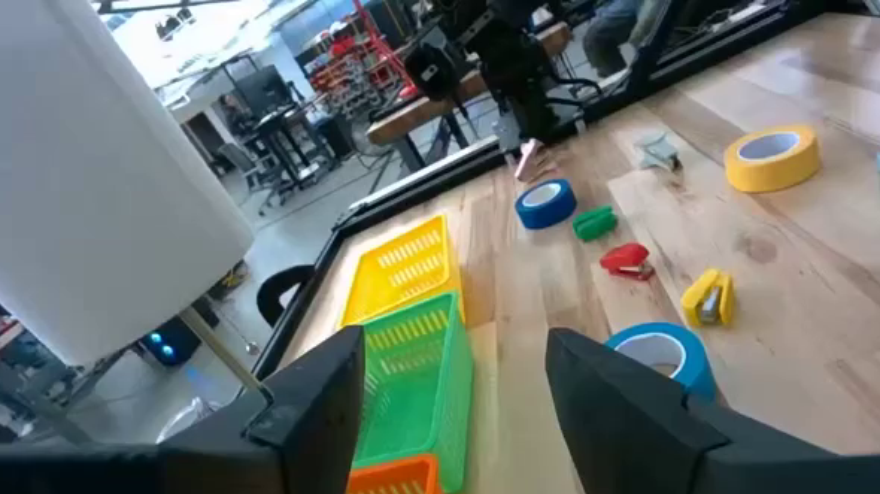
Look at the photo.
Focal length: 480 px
left shift needed to align gripper with the yellow stapler at (707, 299)?
A: Yes B: No
B
left shift needed to align gripper with the yellow basket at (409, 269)?
A: Yes B: No
A
left shift needed to align gripper with the blue tape roll at (545, 206)?
A: Yes B: No
B
left shift needed to align gripper with the red stapler at (624, 260)?
A: Yes B: No
B
